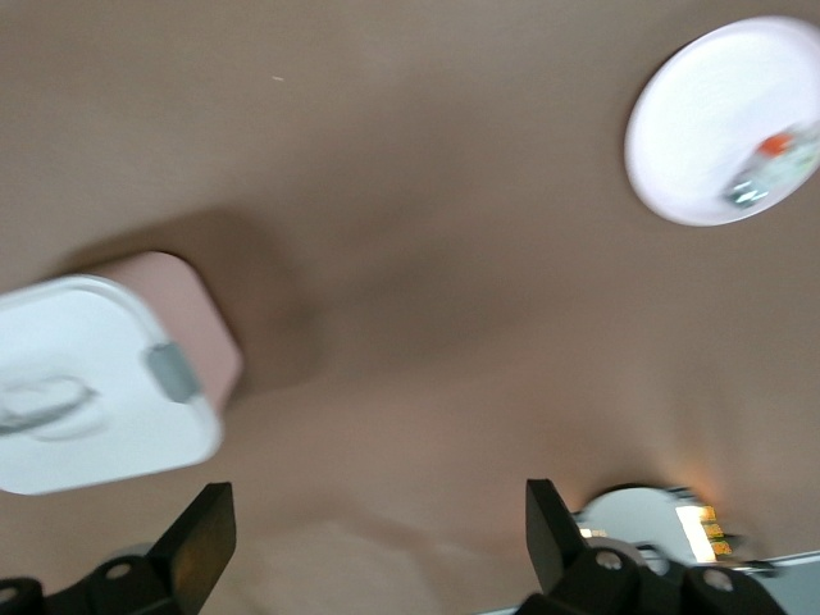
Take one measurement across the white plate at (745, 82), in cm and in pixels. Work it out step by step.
Real span ≈ 18.4 cm
Edges: (722, 27), (722, 223)
Span in the image = 223 − 27 = 196 px
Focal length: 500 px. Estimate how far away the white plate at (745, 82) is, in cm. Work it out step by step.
Depth = focal length × real span ÷ span in the image = 500 × 18.4 ÷ 196 = 46.9 cm
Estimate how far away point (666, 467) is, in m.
0.693
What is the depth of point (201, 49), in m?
0.488
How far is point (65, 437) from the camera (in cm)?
54.7
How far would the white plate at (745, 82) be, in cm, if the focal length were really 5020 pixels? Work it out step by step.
Depth = focal length × real span ÷ span in the image = 5020 × 18.4 ÷ 196 = 471.3 cm
